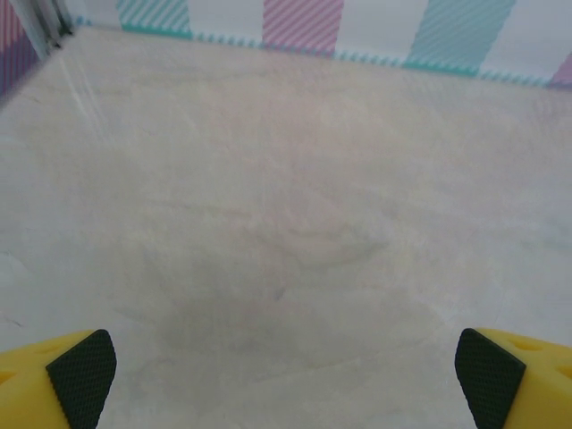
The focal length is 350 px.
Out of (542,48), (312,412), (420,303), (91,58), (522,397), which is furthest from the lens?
(542,48)

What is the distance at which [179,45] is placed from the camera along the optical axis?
382 millimetres

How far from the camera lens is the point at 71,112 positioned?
0.31m

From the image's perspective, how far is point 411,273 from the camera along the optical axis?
23.5 centimetres

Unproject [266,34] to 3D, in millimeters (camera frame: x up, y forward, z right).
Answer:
(211, 407, -17)

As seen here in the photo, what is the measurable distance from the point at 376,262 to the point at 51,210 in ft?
0.75

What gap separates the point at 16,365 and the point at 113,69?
0.35 metres

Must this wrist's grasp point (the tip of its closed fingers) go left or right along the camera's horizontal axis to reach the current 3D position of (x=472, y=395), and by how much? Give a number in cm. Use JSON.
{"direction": "right", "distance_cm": 4.7}

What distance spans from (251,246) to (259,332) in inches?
2.31

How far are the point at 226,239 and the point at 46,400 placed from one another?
172 mm

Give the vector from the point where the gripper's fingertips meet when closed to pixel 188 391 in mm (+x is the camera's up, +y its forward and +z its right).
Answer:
(-57, 90, -49)

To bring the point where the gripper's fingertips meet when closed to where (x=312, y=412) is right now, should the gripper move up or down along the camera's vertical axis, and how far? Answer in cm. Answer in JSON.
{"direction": "down", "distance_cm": 6.7}

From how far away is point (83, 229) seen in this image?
23.6 centimetres

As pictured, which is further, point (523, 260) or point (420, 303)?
point (523, 260)

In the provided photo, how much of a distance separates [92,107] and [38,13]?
183mm

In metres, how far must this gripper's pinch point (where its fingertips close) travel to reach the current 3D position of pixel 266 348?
0.11

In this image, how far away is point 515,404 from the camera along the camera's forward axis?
72mm

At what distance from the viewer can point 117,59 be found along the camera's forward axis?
36.0cm

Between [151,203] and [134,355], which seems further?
[151,203]

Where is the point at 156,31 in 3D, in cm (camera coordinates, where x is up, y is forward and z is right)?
(22.2, 41.9, -15.0)

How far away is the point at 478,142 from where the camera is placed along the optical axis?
323 millimetres

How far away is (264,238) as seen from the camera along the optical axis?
0.24 m

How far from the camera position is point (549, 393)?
6.3 centimetres

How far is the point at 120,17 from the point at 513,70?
466 mm

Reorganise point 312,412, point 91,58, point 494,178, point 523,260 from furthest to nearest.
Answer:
1. point 91,58
2. point 494,178
3. point 523,260
4. point 312,412

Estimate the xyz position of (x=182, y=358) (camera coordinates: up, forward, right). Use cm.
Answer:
(-7.9, 19.2, -5.4)

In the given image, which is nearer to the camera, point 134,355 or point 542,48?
point 134,355
